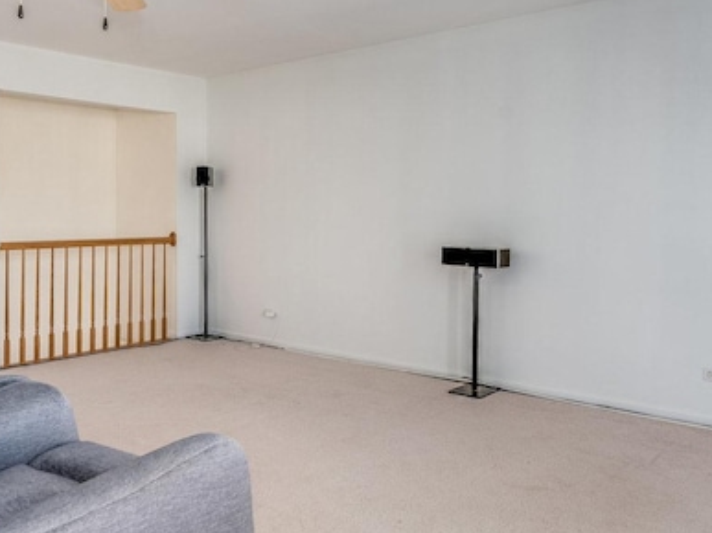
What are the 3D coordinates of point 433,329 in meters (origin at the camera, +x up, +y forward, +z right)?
(-0.44, 4.92, 0.55)

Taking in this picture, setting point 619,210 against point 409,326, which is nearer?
point 619,210

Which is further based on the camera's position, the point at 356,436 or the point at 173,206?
the point at 173,206

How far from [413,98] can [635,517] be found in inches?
125

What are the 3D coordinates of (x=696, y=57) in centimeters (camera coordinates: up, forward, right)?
(114, 367, 186)

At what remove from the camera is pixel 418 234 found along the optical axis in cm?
495

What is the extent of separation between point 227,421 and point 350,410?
0.70 metres

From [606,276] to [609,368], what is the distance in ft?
1.77

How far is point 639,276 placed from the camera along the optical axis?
3.96m

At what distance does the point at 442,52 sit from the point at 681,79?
1616 mm

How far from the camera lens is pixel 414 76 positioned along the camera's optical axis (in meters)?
4.88

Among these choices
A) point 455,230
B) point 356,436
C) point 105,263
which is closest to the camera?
point 356,436

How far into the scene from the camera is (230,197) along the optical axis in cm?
622

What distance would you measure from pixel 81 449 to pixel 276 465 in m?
1.27

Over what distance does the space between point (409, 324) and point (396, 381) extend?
493 mm

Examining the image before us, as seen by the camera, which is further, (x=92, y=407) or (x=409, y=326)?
(x=409, y=326)

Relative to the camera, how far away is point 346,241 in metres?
5.38

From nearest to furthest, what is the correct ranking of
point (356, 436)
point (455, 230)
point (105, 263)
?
point (356, 436) < point (455, 230) < point (105, 263)

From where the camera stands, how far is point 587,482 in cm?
300

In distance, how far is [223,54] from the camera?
17.6 ft

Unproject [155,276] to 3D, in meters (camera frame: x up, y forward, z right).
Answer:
(-0.08, 6.34, -1.83)

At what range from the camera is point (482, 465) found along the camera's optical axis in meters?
3.18

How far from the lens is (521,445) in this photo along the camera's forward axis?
136 inches
